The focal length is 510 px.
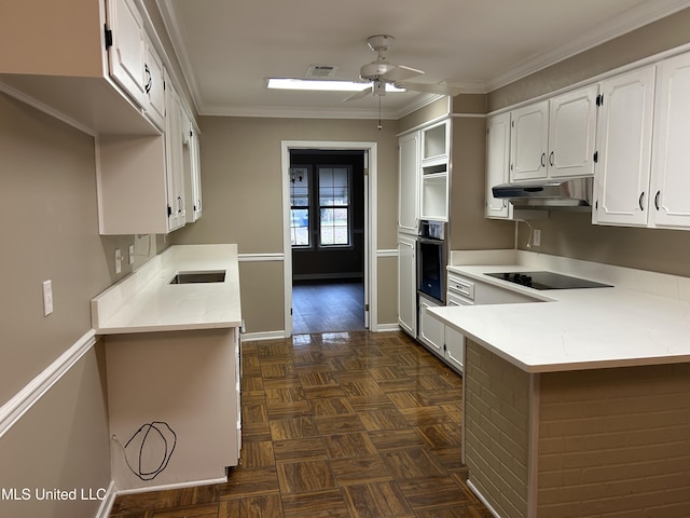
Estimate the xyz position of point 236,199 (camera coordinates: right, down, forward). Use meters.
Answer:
(-1.11, -0.62, 5.23)

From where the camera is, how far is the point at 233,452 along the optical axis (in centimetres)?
261

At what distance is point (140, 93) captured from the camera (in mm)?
1840

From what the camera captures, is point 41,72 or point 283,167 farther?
point 283,167

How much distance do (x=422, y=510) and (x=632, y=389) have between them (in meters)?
1.09

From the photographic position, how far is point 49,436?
1633mm

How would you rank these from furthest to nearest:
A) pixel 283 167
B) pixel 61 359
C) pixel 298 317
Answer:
pixel 298 317
pixel 283 167
pixel 61 359

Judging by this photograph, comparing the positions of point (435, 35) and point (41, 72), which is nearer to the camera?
point (41, 72)

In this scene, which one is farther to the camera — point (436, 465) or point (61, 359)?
point (436, 465)

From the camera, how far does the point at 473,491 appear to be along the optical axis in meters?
2.50

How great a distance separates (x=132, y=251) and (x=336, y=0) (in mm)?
1837

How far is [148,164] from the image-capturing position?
2.39 m

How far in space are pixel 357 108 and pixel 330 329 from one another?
2441 millimetres

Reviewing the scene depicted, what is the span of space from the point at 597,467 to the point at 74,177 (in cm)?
233

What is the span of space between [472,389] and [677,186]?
1.40 meters

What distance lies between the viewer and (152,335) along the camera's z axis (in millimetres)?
2451

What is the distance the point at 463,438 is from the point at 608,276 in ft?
4.92

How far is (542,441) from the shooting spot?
1900 mm

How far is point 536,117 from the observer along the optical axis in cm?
360

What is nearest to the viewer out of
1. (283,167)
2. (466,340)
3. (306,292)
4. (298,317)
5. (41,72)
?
(41,72)

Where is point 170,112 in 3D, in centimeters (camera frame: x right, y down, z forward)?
(-95, -80, 277)

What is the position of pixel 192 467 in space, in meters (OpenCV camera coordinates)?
(-0.77, 1.06, 2.58)

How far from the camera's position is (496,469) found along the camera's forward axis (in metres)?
2.23
